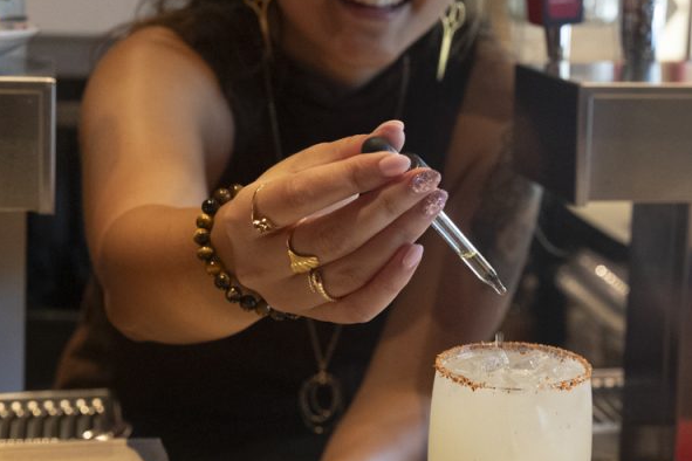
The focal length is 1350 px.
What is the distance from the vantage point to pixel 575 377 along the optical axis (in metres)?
0.79

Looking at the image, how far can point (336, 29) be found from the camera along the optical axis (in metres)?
1.41

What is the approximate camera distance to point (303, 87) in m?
1.52

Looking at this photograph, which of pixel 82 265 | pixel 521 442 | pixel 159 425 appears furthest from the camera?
pixel 82 265

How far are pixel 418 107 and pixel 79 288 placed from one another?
195 centimetres

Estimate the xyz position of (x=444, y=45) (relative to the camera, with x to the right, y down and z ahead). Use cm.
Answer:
(11, -21, 152)

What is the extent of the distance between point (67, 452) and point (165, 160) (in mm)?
289

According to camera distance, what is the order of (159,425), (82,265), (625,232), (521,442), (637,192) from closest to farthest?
(521,442) < (637,192) < (159,425) < (625,232) < (82,265)

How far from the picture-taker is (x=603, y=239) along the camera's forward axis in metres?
2.03

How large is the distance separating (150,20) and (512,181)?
1.43 feet

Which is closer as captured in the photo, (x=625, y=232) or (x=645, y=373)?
(x=645, y=373)

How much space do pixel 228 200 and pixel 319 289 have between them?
10 centimetres

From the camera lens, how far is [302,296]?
864 millimetres

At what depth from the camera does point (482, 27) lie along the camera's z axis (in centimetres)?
160

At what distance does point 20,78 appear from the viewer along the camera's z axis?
1.04 meters

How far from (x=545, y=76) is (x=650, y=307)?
0.28 m

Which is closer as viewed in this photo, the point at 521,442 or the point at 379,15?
the point at 521,442

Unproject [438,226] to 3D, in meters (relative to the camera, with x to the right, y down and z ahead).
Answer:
(0.05, 0.00, 0.80)

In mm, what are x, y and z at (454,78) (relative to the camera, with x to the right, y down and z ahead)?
(125, -174, 1535)

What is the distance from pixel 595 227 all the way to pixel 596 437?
0.72 meters

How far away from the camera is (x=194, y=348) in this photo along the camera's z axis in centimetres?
153

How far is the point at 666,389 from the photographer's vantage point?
49.7 inches

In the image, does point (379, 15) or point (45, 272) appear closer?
point (379, 15)
